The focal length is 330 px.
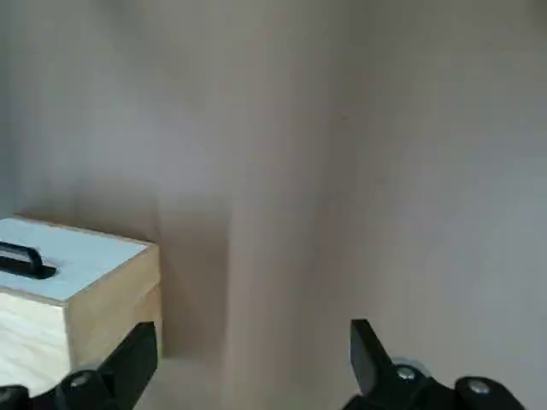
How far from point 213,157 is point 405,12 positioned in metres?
0.326

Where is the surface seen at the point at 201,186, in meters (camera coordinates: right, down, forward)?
(-0.120, -0.032, 0.541)

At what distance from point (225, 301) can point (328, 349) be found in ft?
0.648

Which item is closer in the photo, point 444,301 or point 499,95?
point 499,95

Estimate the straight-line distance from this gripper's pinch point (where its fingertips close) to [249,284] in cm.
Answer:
42.2

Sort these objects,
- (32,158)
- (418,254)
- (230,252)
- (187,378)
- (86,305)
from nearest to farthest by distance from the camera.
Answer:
1. (86,305)
2. (418,254)
3. (230,252)
4. (32,158)
5. (187,378)

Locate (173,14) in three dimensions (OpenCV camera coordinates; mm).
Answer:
(-146, -279, 476)

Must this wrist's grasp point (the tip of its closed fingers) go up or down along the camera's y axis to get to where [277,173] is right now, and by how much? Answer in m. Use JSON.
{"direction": "up", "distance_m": 0.104}

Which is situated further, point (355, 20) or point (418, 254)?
point (418, 254)

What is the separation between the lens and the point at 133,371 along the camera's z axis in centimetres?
11.6

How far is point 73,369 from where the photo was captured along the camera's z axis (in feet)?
1.420

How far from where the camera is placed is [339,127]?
0.460 m

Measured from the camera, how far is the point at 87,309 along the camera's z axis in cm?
43.9

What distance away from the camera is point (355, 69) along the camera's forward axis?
434 mm

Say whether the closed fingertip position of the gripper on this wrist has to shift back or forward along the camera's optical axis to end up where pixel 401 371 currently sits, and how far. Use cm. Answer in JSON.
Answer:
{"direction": "back", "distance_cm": 6.0}

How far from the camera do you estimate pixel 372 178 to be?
467 mm

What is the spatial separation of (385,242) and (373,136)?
156mm

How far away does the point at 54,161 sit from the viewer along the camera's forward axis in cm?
60.7

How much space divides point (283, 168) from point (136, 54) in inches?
11.39

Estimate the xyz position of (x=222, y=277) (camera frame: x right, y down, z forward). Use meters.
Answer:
(-0.091, 0.124, 0.579)

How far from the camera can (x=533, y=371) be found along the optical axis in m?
0.482

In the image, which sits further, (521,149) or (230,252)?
(230,252)

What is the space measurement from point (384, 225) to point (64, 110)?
566 millimetres

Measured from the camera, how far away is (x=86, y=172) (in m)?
0.595

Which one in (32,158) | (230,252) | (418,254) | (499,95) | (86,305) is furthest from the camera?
(32,158)

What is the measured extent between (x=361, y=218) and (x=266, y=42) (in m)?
0.283

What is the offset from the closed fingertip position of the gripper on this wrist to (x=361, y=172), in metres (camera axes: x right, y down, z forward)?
(0.131, -0.103, 0.313)
